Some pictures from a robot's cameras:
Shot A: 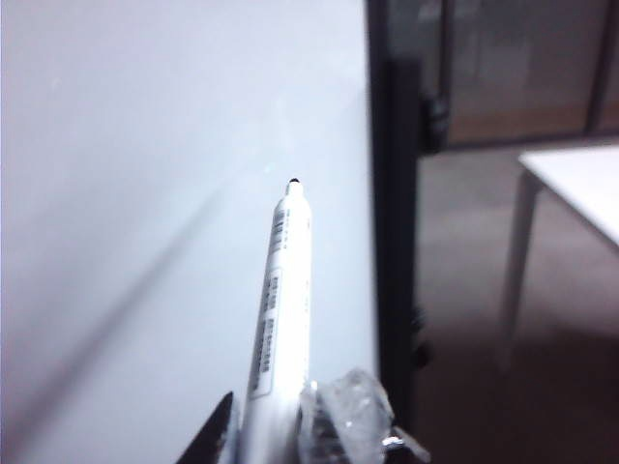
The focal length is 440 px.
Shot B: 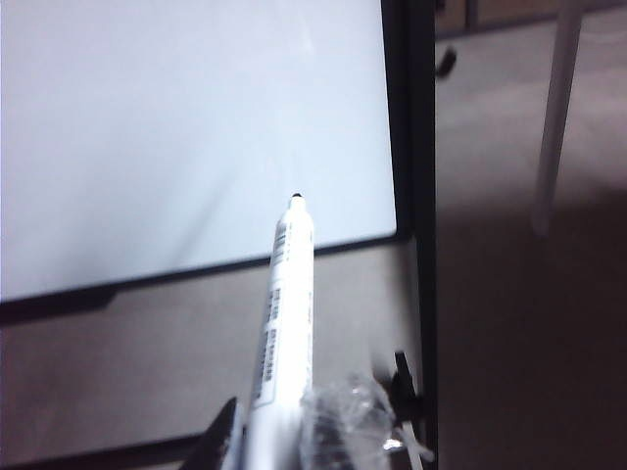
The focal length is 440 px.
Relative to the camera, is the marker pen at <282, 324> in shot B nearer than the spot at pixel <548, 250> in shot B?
yes
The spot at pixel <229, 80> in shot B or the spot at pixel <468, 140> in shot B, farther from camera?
the spot at pixel <468, 140> in shot B
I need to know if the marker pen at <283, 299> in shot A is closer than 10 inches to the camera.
yes
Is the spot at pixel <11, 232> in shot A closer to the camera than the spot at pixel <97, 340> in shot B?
yes
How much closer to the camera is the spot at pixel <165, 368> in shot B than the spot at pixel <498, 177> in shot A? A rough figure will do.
59 inches
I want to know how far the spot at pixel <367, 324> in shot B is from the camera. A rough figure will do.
50 inches
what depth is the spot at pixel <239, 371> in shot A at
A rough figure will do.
18 inches
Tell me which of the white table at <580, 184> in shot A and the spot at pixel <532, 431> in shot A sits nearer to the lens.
the white table at <580, 184> in shot A
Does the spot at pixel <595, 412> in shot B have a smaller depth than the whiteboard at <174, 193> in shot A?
no
